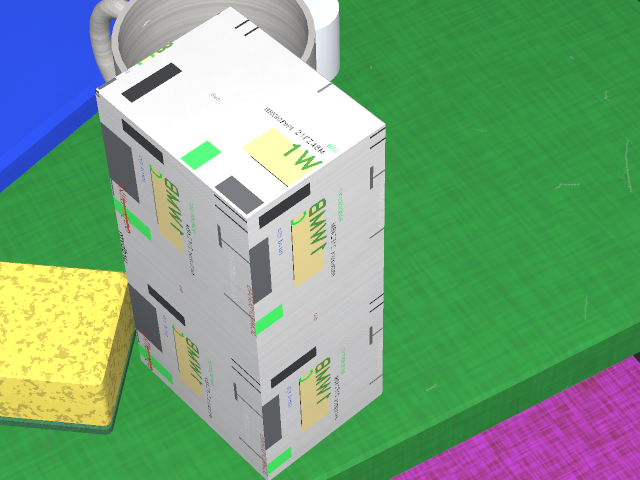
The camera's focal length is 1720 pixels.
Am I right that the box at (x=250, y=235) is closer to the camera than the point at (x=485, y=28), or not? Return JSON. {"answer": true}
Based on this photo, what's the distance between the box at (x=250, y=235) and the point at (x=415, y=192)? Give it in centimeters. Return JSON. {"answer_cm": 24.2}
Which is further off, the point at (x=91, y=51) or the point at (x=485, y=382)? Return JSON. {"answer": "point at (x=91, y=51)"}
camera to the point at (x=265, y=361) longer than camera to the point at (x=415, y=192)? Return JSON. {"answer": false}
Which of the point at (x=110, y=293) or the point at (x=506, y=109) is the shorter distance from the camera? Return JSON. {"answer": "point at (x=110, y=293)"}
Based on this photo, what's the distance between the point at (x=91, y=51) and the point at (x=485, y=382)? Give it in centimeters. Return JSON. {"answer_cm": 28.9}
